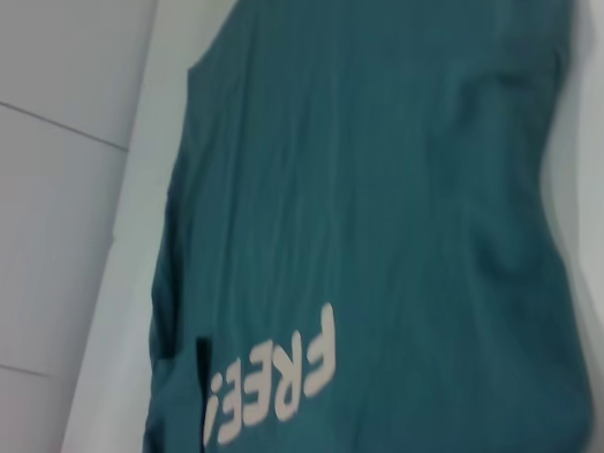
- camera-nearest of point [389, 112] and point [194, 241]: Point [389, 112]
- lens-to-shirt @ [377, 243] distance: 14.8 in
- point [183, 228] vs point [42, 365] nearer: Point [183, 228]
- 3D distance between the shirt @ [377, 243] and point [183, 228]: 14.8 in
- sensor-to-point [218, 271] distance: 23.0 in
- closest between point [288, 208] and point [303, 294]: Point [303, 294]
